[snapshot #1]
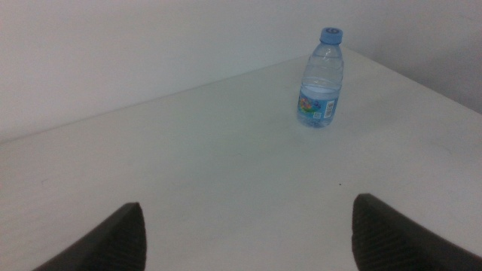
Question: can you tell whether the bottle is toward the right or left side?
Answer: right

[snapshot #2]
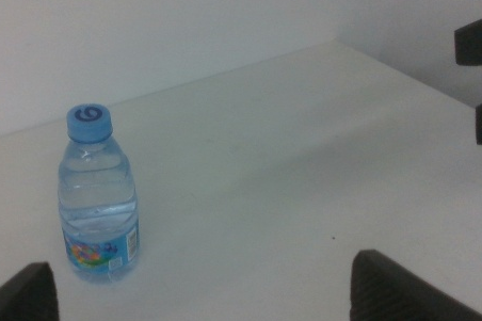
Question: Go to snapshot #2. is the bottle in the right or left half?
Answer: left

